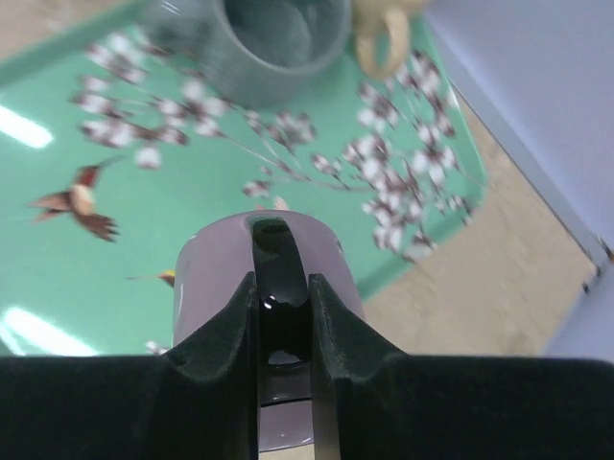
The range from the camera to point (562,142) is 450 millimetres.
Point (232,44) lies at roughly 256 millimetres from the camera.
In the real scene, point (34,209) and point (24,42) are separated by 118 millimetres, point to point.
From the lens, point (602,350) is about 516 millimetres away.
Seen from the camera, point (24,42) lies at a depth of 287 millimetres.
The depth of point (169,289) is 338 millimetres.
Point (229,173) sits 346 millimetres from the camera.
